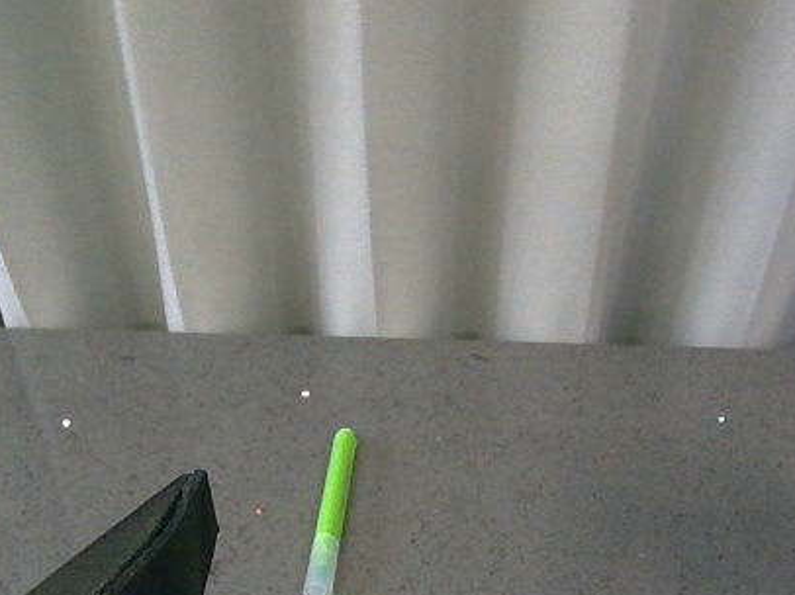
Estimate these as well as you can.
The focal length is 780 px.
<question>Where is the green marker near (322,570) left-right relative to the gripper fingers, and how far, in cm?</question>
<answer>8.0 cm to the left</answer>
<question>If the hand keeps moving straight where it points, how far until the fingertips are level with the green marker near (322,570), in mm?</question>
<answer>237 mm</answer>
